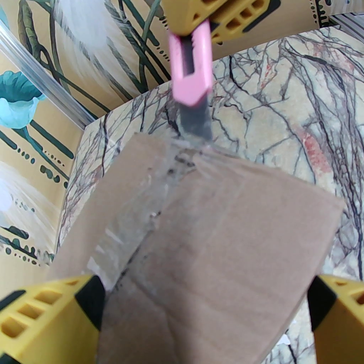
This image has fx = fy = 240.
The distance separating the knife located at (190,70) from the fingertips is 11 cm.
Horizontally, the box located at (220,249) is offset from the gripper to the right.
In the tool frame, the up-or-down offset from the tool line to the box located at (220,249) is 2 cm up.
